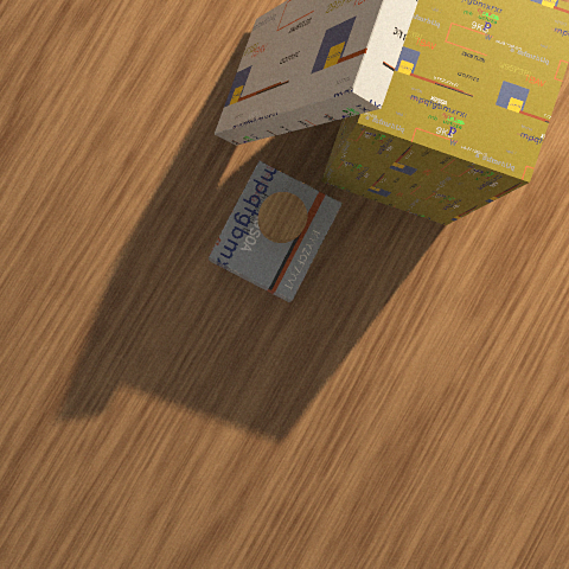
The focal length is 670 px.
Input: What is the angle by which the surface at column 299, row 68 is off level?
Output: ~63°
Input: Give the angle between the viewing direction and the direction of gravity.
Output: ~7°
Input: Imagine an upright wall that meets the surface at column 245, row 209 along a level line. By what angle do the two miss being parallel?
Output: ~90°
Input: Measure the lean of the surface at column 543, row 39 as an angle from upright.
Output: ~90°
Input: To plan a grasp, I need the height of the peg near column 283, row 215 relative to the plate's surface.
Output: ~1.4 cm
